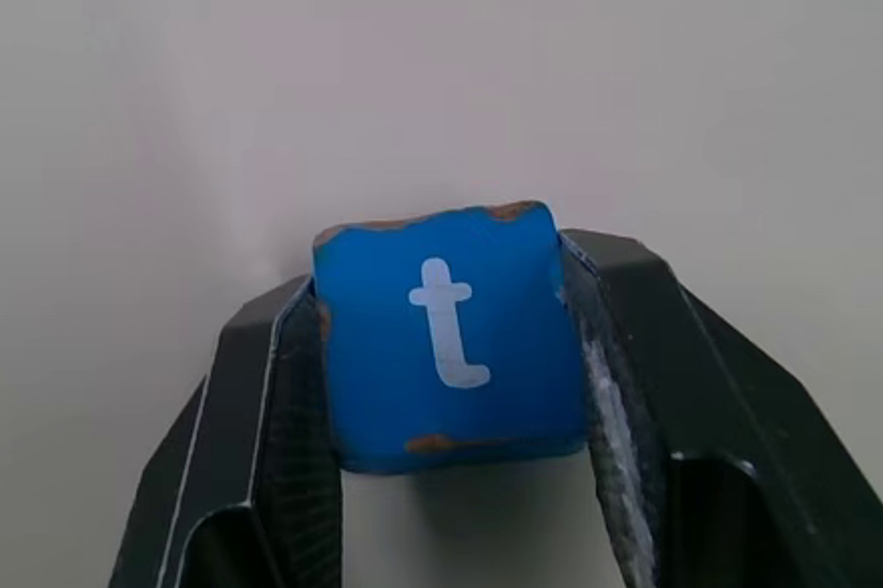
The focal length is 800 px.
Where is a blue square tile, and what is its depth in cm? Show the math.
Position in the image: (452, 350)
Edge pixels: (435, 216), (464, 461)
Size in pixels = sqrt((464 - 435)^2 + (461 - 216)^2) = 247 px
Actual size ≈ 3.1 cm
Depth = focal length * actual size / size in pixels = 800 * 3.1 / 247 = 10.0 cm
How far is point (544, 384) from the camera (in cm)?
9.4
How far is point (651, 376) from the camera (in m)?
0.07
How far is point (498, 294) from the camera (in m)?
0.10
